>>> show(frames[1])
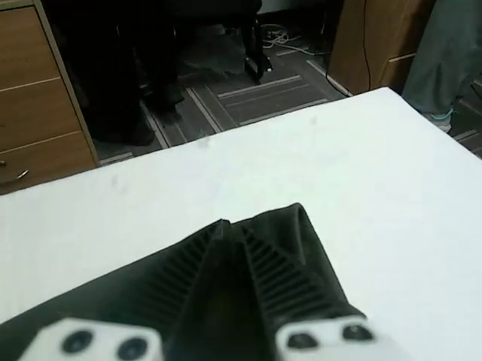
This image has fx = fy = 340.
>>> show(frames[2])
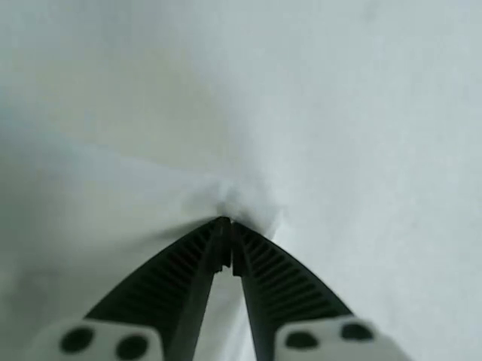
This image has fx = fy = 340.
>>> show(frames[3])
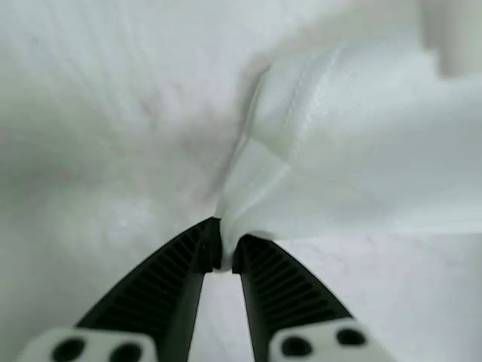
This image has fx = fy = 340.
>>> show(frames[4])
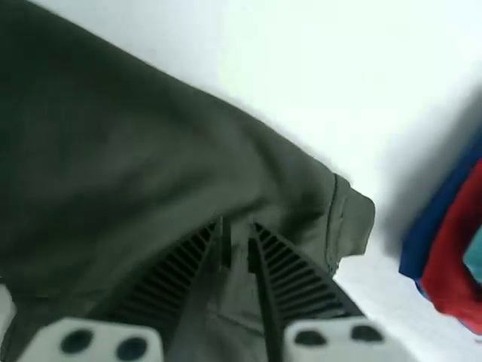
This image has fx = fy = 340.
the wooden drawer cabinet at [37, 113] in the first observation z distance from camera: 98 centimeters
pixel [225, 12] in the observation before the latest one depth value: 10 centimeters
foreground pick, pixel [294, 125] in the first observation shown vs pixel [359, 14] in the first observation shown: Pixel [294, 125] in the first observation shown
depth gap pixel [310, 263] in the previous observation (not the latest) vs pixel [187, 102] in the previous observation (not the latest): 5 centimeters
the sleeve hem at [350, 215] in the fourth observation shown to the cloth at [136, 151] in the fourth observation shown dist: 13 centimeters
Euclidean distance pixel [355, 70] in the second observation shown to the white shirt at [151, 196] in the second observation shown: 9 centimeters
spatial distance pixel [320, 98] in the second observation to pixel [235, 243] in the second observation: 6 centimeters
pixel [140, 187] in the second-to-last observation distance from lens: 13 centimeters
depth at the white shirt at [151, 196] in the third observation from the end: 13 centimeters
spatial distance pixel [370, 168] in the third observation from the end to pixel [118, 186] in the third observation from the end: 10 centimeters
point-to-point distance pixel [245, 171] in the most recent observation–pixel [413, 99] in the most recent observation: 11 centimeters
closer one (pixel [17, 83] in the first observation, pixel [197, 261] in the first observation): Pixel [197, 261] in the first observation
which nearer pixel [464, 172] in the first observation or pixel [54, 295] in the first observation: Pixel [54, 295] in the first observation
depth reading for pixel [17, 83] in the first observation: 90 centimeters
